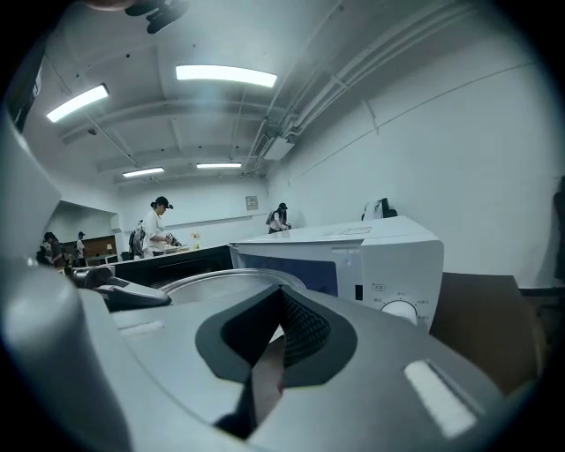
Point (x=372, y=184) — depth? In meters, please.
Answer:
about 1.653 m
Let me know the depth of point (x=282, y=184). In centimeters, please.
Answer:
about 402.8 cm
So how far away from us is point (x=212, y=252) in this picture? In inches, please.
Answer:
about 12.7 in
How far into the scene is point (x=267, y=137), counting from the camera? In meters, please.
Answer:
about 2.723 m
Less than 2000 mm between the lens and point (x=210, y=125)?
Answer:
no
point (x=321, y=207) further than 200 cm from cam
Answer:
yes
